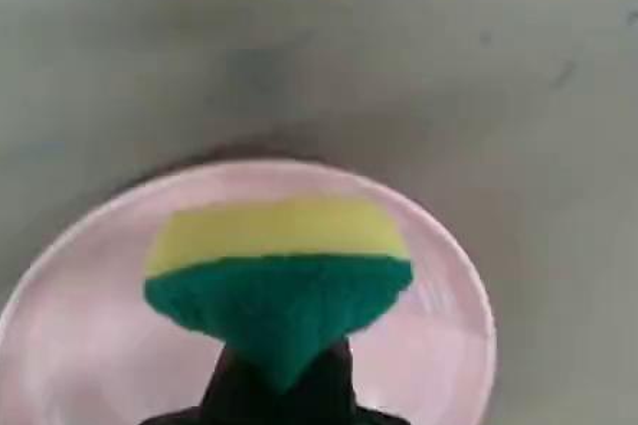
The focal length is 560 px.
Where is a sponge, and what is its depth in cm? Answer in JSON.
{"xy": [284, 277], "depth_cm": 13.2}
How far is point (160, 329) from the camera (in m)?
0.227
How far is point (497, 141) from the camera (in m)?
0.225
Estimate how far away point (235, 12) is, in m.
0.190
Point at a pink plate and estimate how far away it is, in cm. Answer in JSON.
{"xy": [82, 356], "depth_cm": 22.0}
